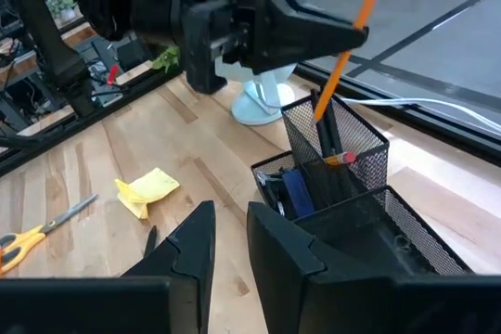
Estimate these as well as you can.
(1) Need to know: does aligning with the organizer near column 370, row 226 require a leftward move of the jaws?
Solution: no
(2) How far are the tips of the gripper jaws from the pencil near column 345, row 55 (millimeters)? No need to be exact. Spell it out.
Solution: one hundred seventy-eight millimetres
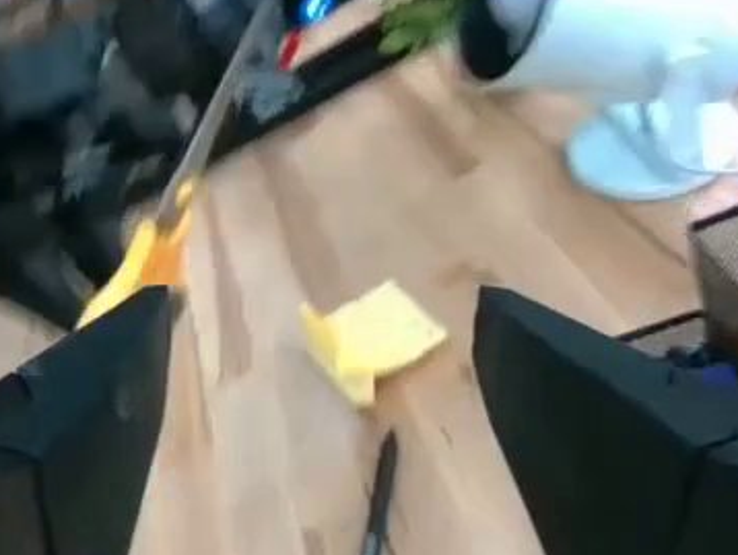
(3) Need to know: does aligning with the yellow-handled scissors near column 153, row 260 require a leftward move of the jaws?
Solution: yes
(4) How far are the tips of the gripper jaws from the black pen near column 382, row 492 (millimeters)? No need to be exact. Spell it out.
Solution: three hundred millimetres
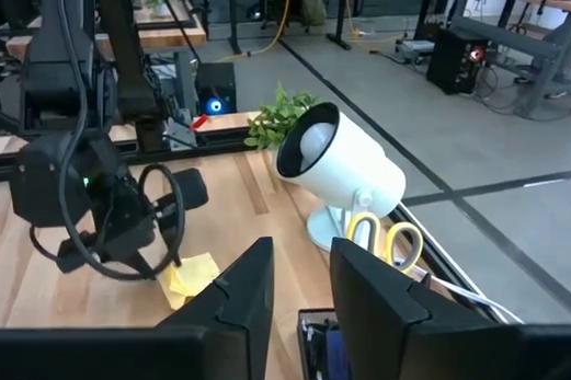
(5) Need to know: does aligning with the yellow-handled scissors near column 362, row 218 require a leftward move of the jaws?
Solution: no
